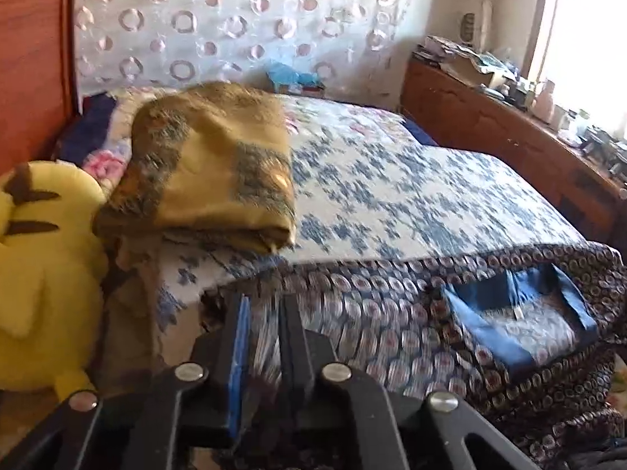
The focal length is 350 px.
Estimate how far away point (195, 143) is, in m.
0.35
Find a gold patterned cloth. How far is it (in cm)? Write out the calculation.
Pixel: (211, 156)
Edges: (131, 160), (290, 170)
Apparent size = √((290 − 131)² + (170 − 160)²) = 159 px
True size ≈ 15.8 cm
Depth = focal length × true size / apparent size = 350 × 15.8 / 159 = 34.8 cm
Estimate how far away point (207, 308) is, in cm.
25.6
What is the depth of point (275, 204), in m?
0.30
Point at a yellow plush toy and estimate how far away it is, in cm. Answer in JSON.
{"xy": [23, 275], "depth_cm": 32.6}
